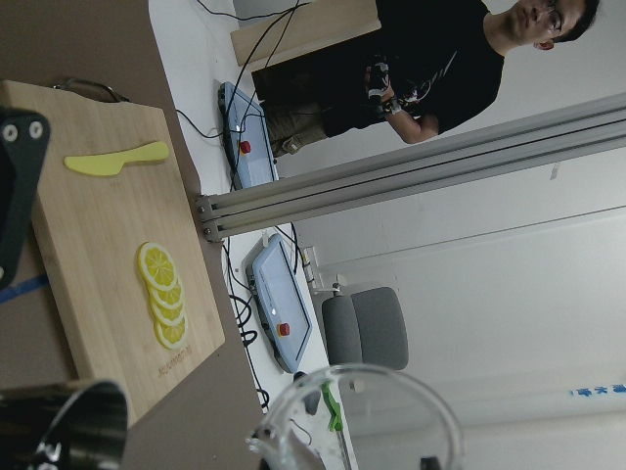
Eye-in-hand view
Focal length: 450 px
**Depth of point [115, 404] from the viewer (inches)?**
Close to 5.4 inches.

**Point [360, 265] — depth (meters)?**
Estimated at 2.643 meters.

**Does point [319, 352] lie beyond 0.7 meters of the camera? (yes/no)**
Yes.

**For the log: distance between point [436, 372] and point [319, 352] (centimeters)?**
154.0 centimeters

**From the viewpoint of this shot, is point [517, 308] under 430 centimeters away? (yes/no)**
Yes.

